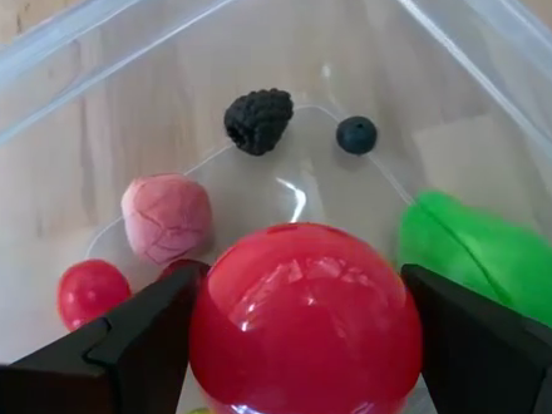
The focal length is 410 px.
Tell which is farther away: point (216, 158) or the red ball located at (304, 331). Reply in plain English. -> Between point (216, 158) and the red ball located at (304, 331), the one lying at greater depth is point (216, 158).
